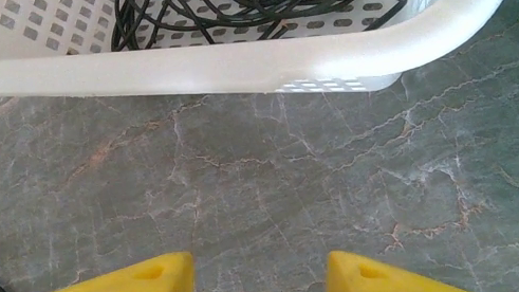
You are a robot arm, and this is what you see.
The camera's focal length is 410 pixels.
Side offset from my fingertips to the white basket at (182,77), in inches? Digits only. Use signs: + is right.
-1.0
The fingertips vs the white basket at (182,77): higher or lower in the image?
lower
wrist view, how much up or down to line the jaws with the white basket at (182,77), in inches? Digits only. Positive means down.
-1.0
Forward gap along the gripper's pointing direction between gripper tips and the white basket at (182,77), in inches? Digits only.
2.3
